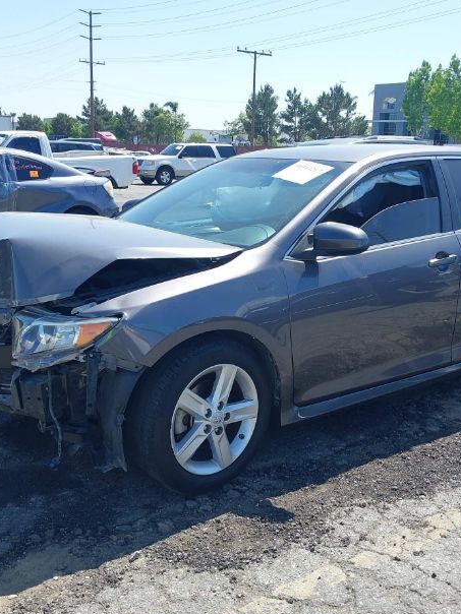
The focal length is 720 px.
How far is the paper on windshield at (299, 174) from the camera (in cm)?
443.8
